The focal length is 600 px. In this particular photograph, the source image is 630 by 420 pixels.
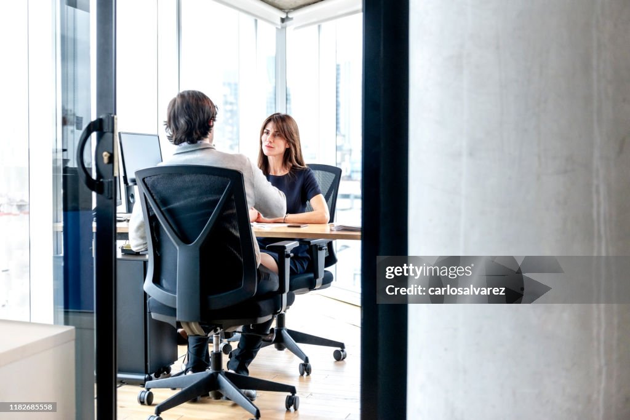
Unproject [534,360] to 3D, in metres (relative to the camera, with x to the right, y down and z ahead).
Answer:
(0.57, 0.39, 1.57)

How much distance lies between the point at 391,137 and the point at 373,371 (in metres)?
0.64

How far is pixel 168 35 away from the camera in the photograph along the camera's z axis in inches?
191

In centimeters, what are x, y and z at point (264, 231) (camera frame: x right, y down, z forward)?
(-24, 10, 286)

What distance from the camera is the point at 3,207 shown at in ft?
6.24

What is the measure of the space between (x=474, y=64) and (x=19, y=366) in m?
1.55

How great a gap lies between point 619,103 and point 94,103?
5.07 feet

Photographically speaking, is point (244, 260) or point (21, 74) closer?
point (21, 74)

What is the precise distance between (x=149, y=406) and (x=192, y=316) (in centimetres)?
73

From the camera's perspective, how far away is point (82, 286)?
1.92 metres

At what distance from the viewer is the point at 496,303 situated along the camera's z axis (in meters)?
1.59

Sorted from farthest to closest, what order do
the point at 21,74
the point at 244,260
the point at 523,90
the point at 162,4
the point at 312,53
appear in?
1. the point at 312,53
2. the point at 162,4
3. the point at 244,260
4. the point at 21,74
5. the point at 523,90

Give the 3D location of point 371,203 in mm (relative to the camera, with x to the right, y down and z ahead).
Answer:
(154, -19, 1651)

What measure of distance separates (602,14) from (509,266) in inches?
28.2

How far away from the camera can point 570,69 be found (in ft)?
5.13

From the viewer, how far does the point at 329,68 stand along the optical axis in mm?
5715

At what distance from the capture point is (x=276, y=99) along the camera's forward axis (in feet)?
20.2

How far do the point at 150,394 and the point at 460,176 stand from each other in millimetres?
1982

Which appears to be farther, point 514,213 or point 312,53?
point 312,53

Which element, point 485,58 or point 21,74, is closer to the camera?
point 485,58

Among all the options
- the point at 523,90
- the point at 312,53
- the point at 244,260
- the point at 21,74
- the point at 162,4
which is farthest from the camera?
the point at 312,53

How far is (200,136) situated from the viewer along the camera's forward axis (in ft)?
8.67

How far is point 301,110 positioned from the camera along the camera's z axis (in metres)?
6.01
